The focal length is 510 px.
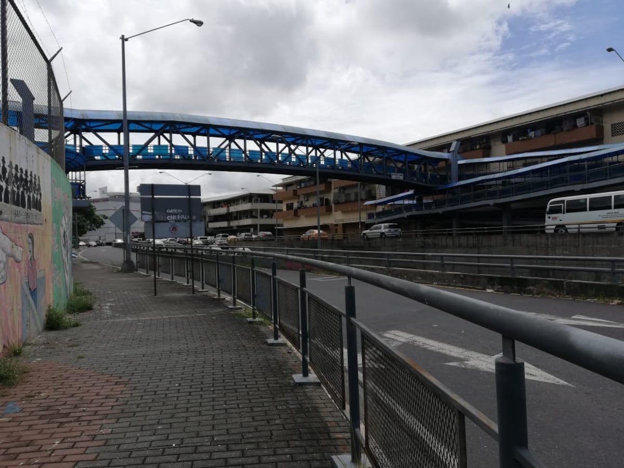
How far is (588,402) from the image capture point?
4.66 m

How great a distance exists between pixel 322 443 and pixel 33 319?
17.4 feet

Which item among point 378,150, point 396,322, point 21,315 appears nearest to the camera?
point 21,315

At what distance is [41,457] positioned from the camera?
11.4 feet

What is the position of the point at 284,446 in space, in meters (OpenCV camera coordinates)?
(-0.20, 1.53, 3.64)

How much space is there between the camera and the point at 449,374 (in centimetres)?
562

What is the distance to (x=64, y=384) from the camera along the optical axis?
5.15 meters

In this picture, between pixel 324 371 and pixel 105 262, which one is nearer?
pixel 324 371

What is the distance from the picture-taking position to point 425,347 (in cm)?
695

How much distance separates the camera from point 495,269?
22.0 m

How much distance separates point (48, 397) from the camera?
15.6ft

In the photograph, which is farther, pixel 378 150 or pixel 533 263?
pixel 378 150

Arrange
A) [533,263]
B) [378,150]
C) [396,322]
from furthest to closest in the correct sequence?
1. [378,150]
2. [533,263]
3. [396,322]

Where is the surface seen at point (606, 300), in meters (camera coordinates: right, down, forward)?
(6.53, 1.48, 11.27)

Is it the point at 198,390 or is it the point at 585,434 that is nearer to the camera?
the point at 585,434

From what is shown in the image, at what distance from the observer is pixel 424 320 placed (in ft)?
27.8

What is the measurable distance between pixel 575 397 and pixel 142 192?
11787mm

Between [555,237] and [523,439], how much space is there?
86.4 ft

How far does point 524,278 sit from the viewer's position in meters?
13.3

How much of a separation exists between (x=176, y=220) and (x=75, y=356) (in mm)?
8528

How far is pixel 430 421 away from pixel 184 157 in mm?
40369

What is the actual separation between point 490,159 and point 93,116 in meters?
38.2

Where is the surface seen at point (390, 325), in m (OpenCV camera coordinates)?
(1.33, 1.55, 8.57)
